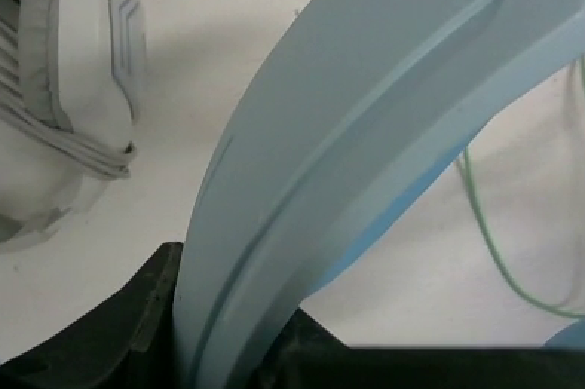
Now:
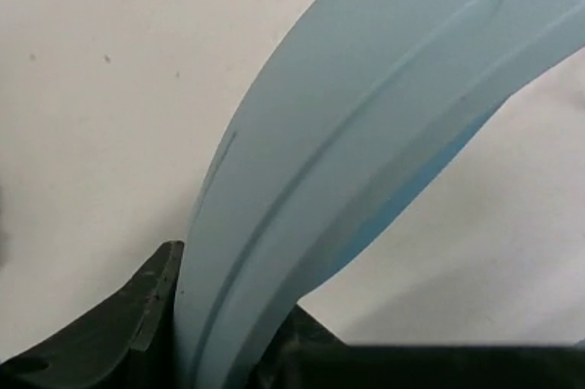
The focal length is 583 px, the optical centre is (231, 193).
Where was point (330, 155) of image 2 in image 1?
moved
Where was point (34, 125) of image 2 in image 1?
[198, 47]
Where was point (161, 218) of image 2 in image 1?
hidden
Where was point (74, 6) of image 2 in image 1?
out of view
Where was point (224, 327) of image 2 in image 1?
on the gripper
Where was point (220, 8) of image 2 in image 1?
hidden
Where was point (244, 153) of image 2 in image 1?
moved
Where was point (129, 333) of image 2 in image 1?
on the gripper
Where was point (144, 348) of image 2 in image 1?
on the gripper
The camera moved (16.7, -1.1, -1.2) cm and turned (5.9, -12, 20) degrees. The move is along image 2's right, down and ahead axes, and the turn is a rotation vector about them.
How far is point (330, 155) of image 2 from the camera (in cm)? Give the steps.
Same point in image 1: it moved, so can't triangulate
Depth by eye ≈ 7.6 cm
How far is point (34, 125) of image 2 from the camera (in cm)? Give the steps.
Same point in image 1: (198, 47)
Lens distortion: small
Without the rotation = (198, 47) rotated by (-5.9, 12, -20) degrees = (281, 107)
Parallax in x = 281 - 34 = 247 px
Pixels from centre = 281 - 231 = 50 px
Depth = (focal length * move right - pixels from centre * move ahead) / parallax = (583 * 16.7 - 50 * (-1.2)) / 247 = (9736.1 - (-60)) / 247 = 9796.1 / 247 = 39.7 cm
